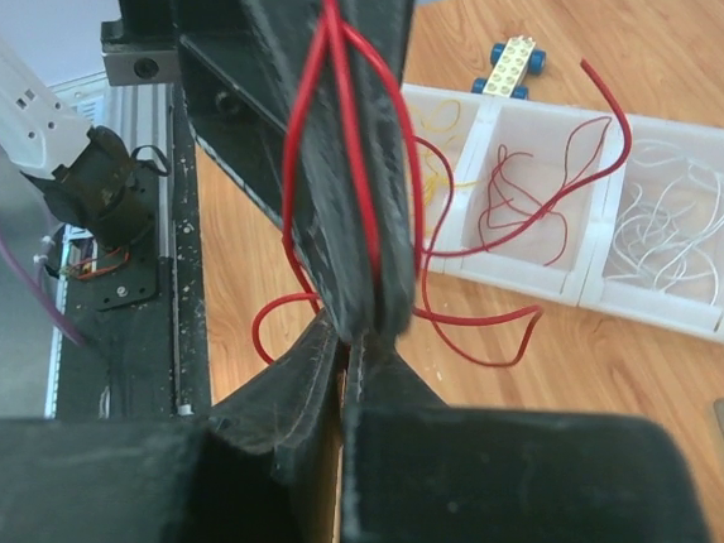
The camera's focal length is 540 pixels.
### depth of point 671,316
~441 millimetres

### What's the range from the camera to point 489,302?
~515 millimetres

### is point 340,288 closer than 50 millimetres to the camera
nope

### Please determine how far apart point 489,302 and point 283,302 are.
~199 millimetres

